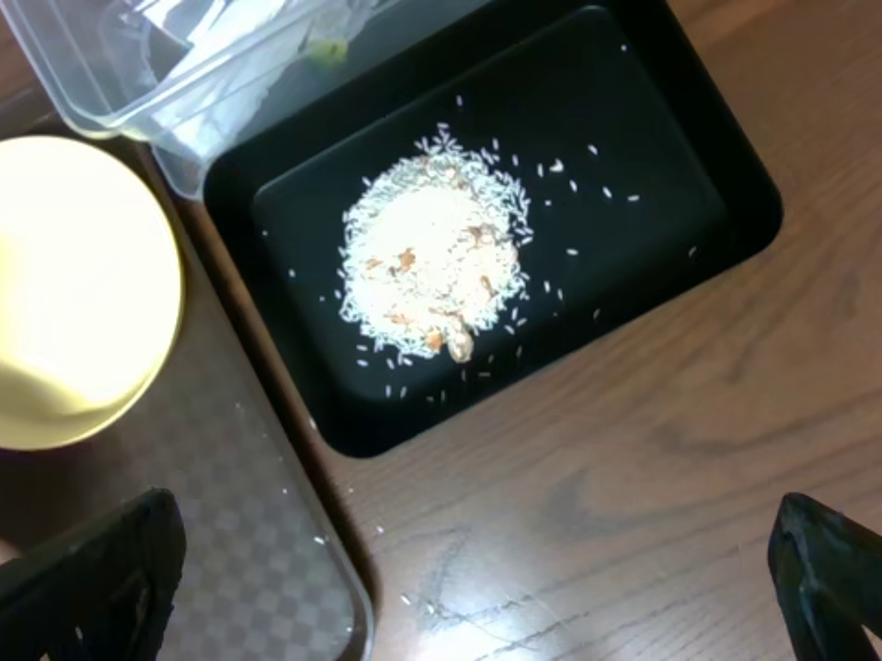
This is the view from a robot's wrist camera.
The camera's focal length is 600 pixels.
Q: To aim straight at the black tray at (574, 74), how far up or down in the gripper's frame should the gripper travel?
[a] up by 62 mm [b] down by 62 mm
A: [a]
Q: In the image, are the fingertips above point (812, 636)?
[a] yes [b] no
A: [a]
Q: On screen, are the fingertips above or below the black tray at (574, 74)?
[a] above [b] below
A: [b]
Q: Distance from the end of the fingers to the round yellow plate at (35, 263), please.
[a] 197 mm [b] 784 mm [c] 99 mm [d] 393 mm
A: [d]
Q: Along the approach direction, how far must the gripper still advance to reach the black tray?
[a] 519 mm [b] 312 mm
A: [b]
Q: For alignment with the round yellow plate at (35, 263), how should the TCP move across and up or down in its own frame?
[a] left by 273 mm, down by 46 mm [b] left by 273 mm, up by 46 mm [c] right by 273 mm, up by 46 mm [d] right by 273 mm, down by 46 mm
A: [a]
